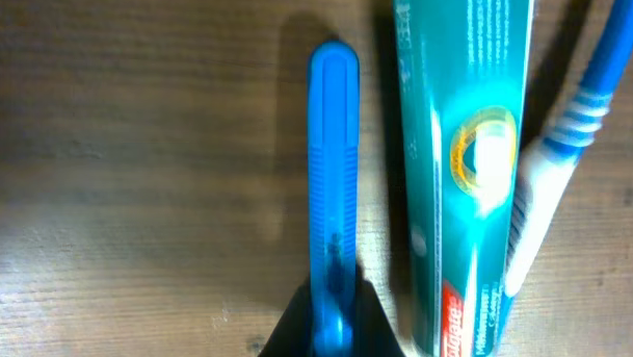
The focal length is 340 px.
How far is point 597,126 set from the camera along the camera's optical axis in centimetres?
7.2

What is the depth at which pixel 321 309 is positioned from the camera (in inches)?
2.99

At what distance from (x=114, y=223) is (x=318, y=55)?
0.063m

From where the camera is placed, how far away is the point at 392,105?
7.8 cm

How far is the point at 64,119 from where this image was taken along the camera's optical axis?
0.072 meters

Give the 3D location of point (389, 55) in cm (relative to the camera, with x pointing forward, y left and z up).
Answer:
(7.4, -1.6, 2.7)

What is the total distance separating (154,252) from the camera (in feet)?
0.283

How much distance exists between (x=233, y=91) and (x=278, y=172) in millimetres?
21

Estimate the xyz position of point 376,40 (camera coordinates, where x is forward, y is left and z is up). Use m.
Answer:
(0.072, -0.013, 0.030)

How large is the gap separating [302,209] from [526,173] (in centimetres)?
5.4

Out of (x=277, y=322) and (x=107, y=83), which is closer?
(x=107, y=83)

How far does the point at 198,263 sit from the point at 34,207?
1.55 inches

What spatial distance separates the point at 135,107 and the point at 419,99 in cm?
5.9

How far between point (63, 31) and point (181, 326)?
0.078 meters

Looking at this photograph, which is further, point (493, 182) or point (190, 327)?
point (190, 327)

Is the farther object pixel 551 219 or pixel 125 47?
pixel 551 219

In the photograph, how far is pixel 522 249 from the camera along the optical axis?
8.2cm

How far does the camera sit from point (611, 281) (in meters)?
0.107

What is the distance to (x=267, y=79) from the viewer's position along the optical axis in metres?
0.073

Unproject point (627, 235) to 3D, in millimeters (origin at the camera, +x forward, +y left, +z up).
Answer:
(101, -95, -17)

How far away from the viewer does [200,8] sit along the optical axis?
0.067m
